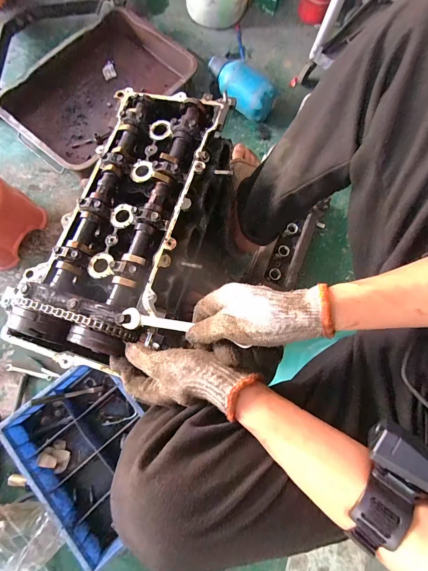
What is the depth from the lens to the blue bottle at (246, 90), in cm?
115.6
